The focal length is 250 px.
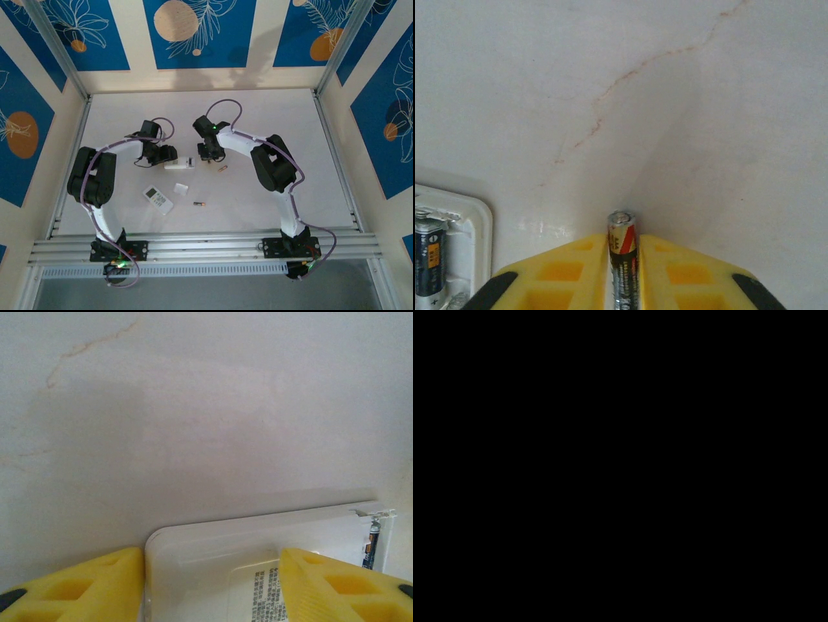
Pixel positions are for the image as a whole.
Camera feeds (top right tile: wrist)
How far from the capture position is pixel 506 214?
101 millimetres

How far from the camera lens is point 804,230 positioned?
88 millimetres

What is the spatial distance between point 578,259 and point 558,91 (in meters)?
0.054

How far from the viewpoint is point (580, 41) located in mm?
82

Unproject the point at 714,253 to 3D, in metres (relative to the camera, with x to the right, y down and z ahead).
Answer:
(0.035, 0.037, 0.094)

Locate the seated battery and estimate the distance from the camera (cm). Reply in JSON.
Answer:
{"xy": [429, 258], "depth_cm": 9.5}

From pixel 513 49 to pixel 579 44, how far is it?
2.3cm

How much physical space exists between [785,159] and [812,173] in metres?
0.010

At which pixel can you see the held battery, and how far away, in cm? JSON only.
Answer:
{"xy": [622, 264], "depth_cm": 8.7}

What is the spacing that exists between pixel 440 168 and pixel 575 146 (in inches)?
2.24

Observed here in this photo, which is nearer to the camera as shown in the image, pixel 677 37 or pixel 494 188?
pixel 677 37

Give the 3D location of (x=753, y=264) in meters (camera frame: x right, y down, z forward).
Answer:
(0.049, 0.040, 0.093)

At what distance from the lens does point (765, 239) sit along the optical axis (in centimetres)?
9.0

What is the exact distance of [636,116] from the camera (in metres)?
0.085

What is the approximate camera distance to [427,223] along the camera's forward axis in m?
0.093

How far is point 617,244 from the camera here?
86mm

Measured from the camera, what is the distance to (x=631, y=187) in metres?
0.092
